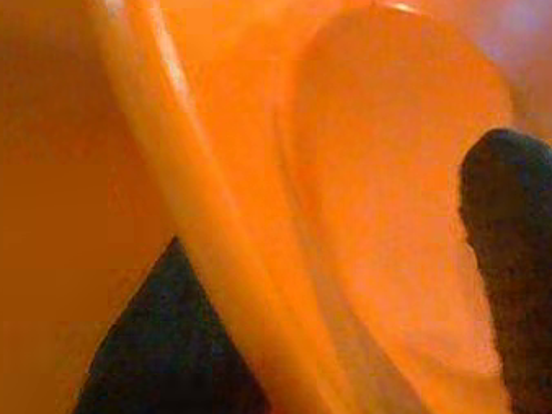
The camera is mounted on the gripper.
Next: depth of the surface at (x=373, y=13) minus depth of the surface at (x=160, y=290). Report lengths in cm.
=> 8.7
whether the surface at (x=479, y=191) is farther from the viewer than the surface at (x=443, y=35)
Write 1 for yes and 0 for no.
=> 0
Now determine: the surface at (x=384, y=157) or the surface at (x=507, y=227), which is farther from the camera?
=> surface at (x=384, y=157)
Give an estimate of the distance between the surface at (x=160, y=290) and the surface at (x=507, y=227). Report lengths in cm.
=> 4.3
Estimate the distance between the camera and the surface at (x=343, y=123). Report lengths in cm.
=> 13.5
